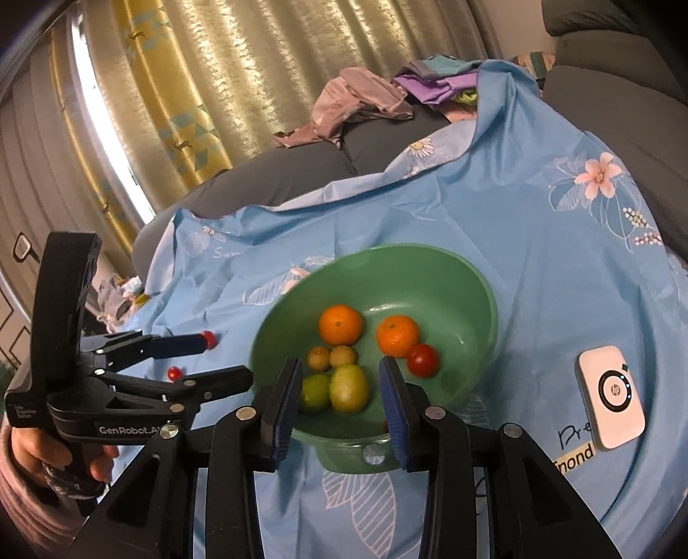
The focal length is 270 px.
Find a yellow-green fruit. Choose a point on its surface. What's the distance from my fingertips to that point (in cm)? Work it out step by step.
Where the fingertips would meet: pixel (344, 367), depth ≈ 12.9 cm
Yellow-green fruit: pixel (349, 391), depth ≈ 21.2 cm
Ahead = object depth - fingertip depth = 21.2 - 12.9 = 8.3 cm
Right of the fingertips ≈ 0.5 cm
Down from the fingertips ≈ 4.4 cm
Straight-line distance = √(ahead² + right² + down²) = √(8.3² + 0.5² + 4.4²) = 9.4 cm
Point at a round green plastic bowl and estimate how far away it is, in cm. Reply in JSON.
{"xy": [428, 284], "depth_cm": 25.7}
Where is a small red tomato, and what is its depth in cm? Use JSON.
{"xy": [421, 360], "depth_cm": 21.3}
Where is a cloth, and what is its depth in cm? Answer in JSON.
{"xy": [357, 96], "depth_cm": 49.9}
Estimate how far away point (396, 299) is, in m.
0.288
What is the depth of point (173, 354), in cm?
18.6
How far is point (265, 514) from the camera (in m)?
0.154
